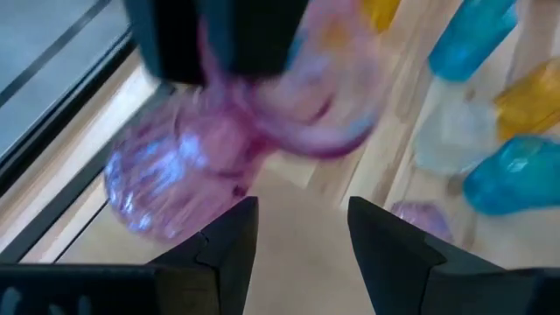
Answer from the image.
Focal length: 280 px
[request] How far does the amber-yellow vase at x=528, y=103 sit to either side of the jaws?
A: right 10.0 inches
B: left 10.0 inches
[reply] A: right 10.0 inches
[request] How far must you still advance to be level with the amber-yellow vase at x=528, y=103?
A: 4.9 inches
B: 3.0 inches
C: 8.2 inches
D: 13.4 inches
[reply] C: 8.2 inches
